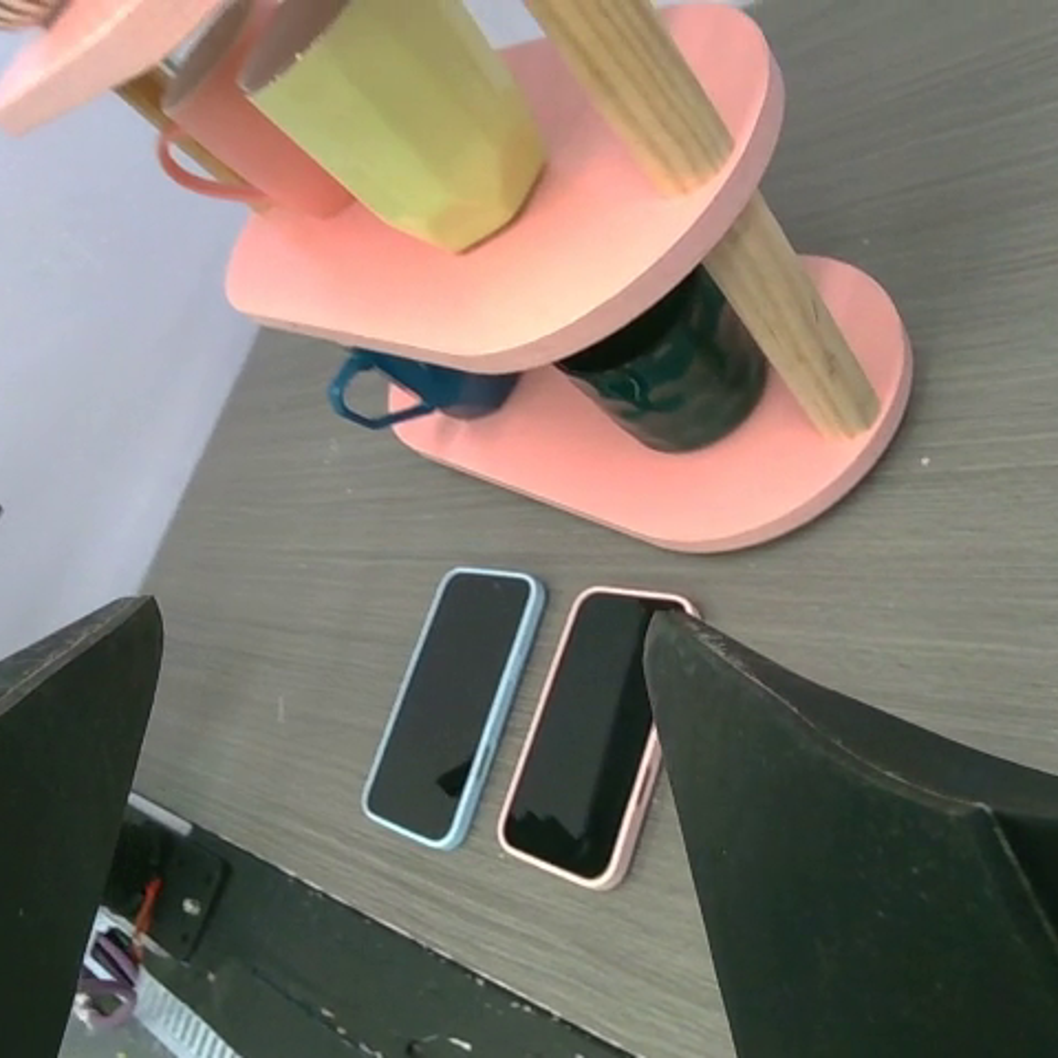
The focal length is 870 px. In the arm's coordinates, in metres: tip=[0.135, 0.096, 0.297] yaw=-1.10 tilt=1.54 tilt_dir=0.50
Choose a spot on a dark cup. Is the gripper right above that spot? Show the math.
Dark cup: at (677, 375)
Where the gripper would land: (923, 924)
Error right in the picture: about -0.005 m
Error up in the picture: about 0.228 m
Picture right, in the arm's axes = (cos(yaw), sin(yaw)) = (cos(-1.10), sin(-1.10)) = (0.454, -0.891)
Picture up, in the arm's axes = (-sin(yaw), cos(yaw)) = (0.891, 0.454)
Move = error right * picture right + error up * picture up = -0.005 * (0.454, -0.891) + 0.228 * (0.891, 0.454) = (0.201, 0.108) m
Target = tip + move = (0.135, 0.096) + (0.201, 0.108) = (0.336, 0.204) m
Distance to move = sqrt(0.201^2 + 0.108^2) = 0.228 m
Lined up (within 0.02 m)? 0.228 >= 0.02, so no
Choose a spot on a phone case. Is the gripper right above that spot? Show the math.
Phone case: at (521, 651)
Where the gripper would land: (923, 924)
Error right in the picture: about -0.161 m
Error up in the picture: about 0.172 m
Picture right, in the arm's axes = (cos(yaw), sin(yaw)) = (cos(-1.10), sin(-1.10)) = (0.454, -0.891)
Picture up, in the arm's axes = (-sin(yaw), cos(yaw)) = (0.891, 0.454)
Move = error right * picture right + error up * picture up = -0.161 * (0.454, -0.891) + 0.172 * (0.891, 0.454) = (0.080, 0.222) m
Target = tip + move = (0.135, 0.096) + (0.080, 0.222) = (0.215, 0.318) m
Distance to move = sqrt(0.080^2 + 0.222^2) = 0.236 m
Lined up (within 0.02 m)? 0.236 >= 0.02, so no
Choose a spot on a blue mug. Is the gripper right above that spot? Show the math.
Blue mug: at (461, 395)
Where the gripper would land: (923, 924)
Error right in the picture: about -0.156 m
Error up in the picture: about 0.340 m
Picture right, in the arm's axes = (cos(yaw), sin(yaw)) = (cos(-1.10), sin(-1.10)) = (0.454, -0.891)
Picture up, in the arm's axes = (-sin(yaw), cos(yaw)) = (0.891, 0.454)
Move = error right * picture right + error up * picture up = -0.156 * (0.454, -0.891) + 0.340 * (0.891, 0.454) = (0.232, 0.293) m
Target = tip + move = (0.135, 0.096) + (0.232, 0.293) = (0.367, 0.389) m
Distance to move = sqrt(0.232^2 + 0.293^2) = 0.374 m
Lined up (within 0.02 m)? 0.374 >= 0.02, so no
